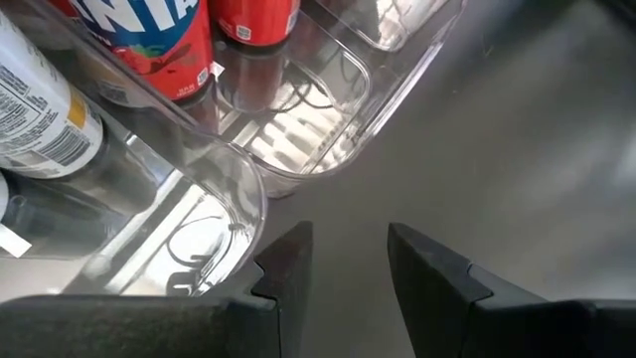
A string stretched from pixel (306,324) to pixel (213,247) would measure 8.4 cm.
Pixel (83,215) lies at roughly 20.3 cm from the camera.
From the camera's viewpoint, the farther of pixel (102,96) and pixel (620,117) is pixel (620,117).
Relative to the camera, pixel (306,324) sits at a depth of 22.2 cm.
